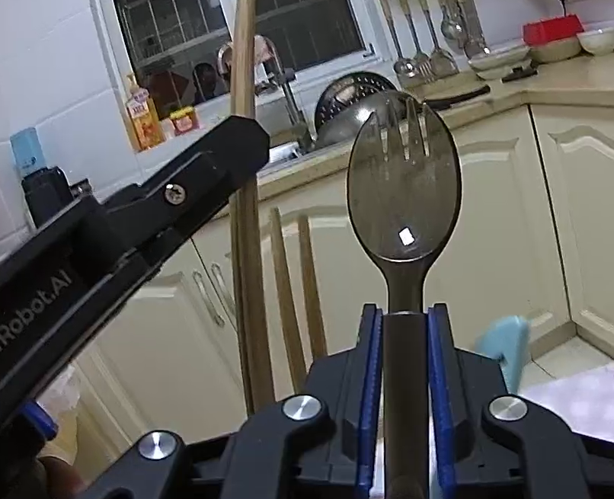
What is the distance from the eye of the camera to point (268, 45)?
130.9 centimetres

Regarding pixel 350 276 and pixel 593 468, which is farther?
pixel 350 276

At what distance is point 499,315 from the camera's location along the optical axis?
1198 millimetres

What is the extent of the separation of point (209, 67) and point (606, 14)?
140.2cm

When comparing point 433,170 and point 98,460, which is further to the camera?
point 98,460

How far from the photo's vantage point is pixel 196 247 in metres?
1.03

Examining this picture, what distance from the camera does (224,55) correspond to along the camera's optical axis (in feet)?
4.04

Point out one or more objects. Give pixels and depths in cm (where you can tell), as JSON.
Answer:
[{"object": "dark grey spoon", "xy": [403, 203], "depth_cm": 13.1}, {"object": "light blue utensil", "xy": [504, 340], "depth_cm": 11.9}, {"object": "chopsticks", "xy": [249, 276]}]

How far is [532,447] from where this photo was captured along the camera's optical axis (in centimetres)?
6.7

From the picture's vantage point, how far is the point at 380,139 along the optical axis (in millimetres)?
138

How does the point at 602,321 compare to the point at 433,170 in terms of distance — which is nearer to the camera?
the point at 433,170

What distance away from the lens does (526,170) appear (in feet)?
3.54

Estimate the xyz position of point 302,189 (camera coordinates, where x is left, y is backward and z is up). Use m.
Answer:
(0.012, -1.026, 0.131)

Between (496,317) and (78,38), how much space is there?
159.2 centimetres

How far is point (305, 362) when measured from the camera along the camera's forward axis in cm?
17.0

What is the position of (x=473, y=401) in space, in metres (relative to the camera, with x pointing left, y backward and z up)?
(-0.032, -0.087, -0.031)

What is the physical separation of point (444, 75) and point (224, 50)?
787 millimetres

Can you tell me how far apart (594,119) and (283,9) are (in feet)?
3.77
